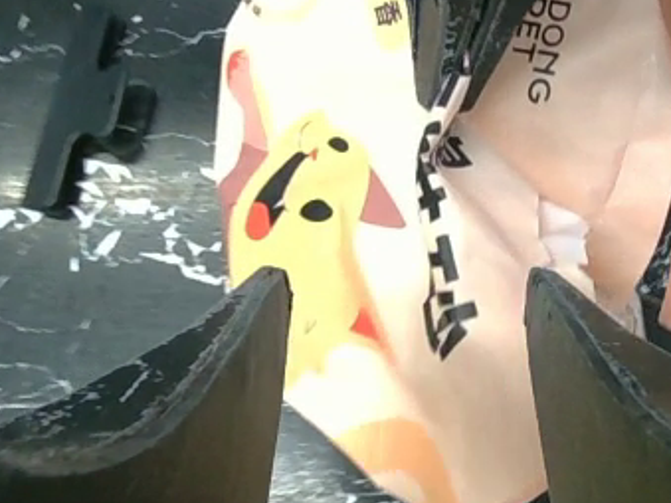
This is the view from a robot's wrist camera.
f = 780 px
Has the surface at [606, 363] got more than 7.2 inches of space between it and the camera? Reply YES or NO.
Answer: NO
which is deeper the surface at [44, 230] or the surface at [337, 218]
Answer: The surface at [44, 230]
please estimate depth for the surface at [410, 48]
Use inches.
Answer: 8.5 inches
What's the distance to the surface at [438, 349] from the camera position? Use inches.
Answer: 7.2 inches
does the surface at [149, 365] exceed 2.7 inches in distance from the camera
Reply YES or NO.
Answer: YES
